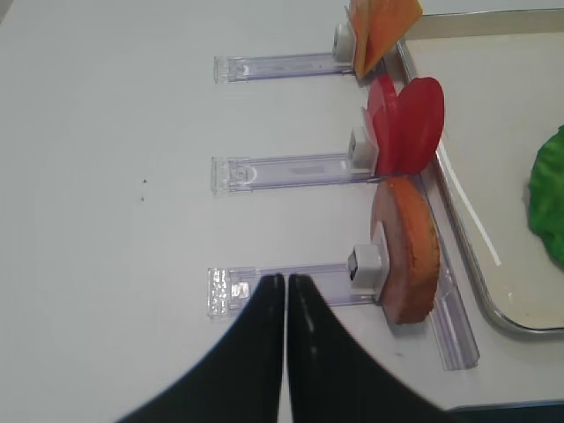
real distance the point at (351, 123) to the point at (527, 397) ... 10.3 in
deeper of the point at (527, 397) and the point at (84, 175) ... The point at (84, 175)
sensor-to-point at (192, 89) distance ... 18.3 in
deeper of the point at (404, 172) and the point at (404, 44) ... The point at (404, 44)
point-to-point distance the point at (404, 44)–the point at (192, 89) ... 9.0 in
